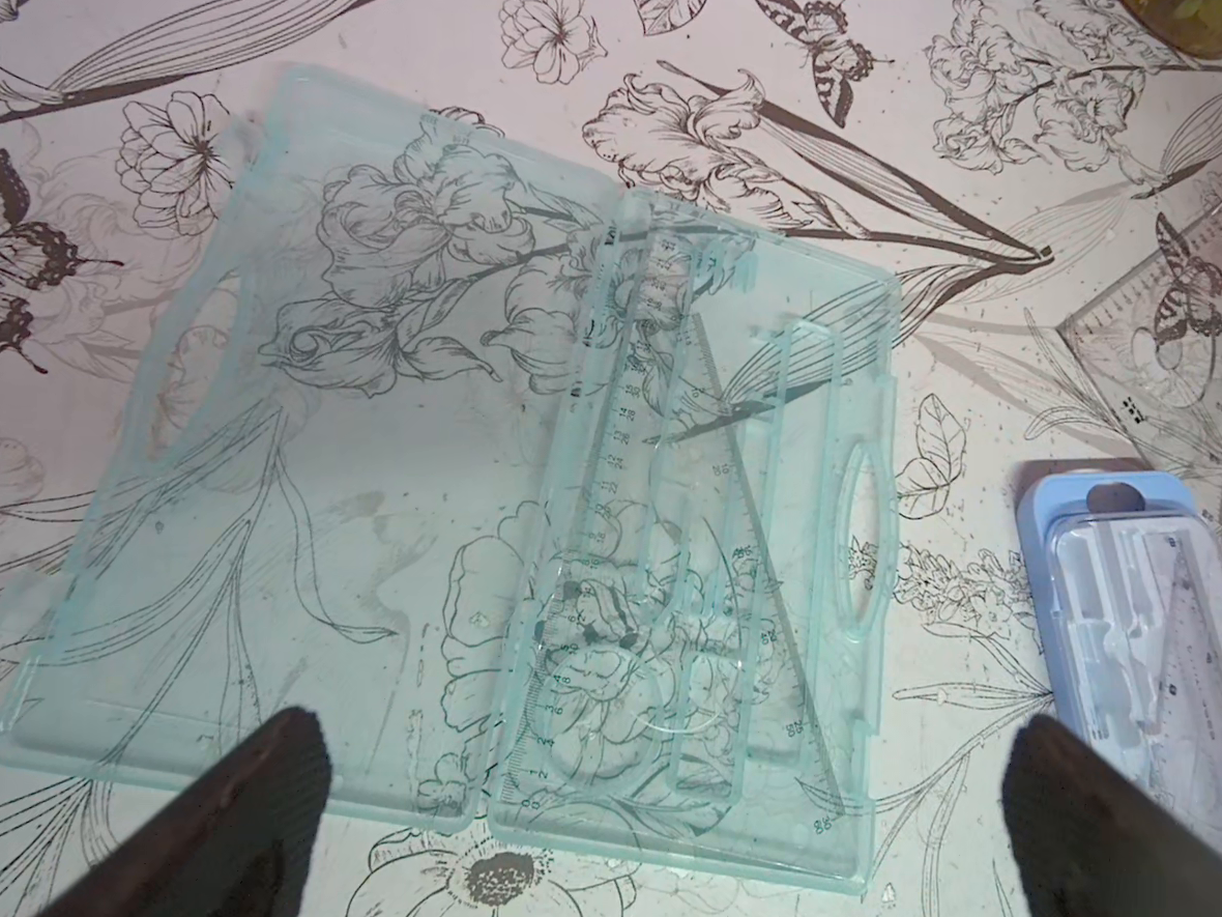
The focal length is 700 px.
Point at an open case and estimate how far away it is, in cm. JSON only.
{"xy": [408, 450], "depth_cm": 27.8}
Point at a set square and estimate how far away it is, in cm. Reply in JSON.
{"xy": [1161, 363], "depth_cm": 40.5}
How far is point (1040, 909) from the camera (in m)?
0.087
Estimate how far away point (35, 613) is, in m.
0.231
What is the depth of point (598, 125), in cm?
35.1
